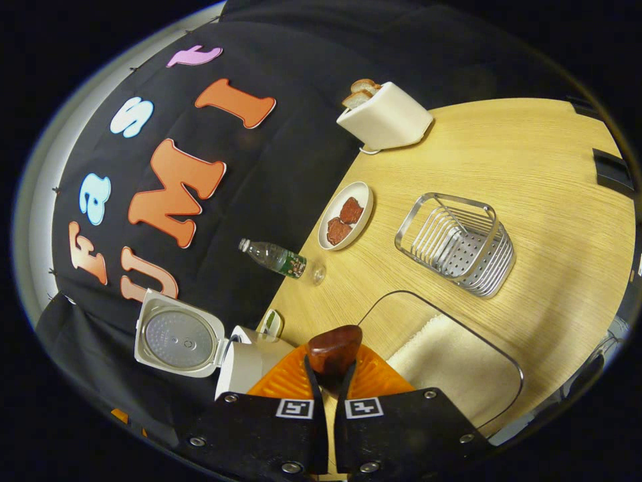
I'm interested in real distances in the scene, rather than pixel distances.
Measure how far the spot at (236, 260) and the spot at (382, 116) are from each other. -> 71.6 cm
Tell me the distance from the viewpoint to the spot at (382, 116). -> 36.3 cm
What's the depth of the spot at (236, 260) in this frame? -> 77.4 cm
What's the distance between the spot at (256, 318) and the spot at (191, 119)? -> 97.6 cm
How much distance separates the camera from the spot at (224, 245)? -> 74.1 cm
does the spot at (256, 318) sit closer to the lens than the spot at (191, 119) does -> No
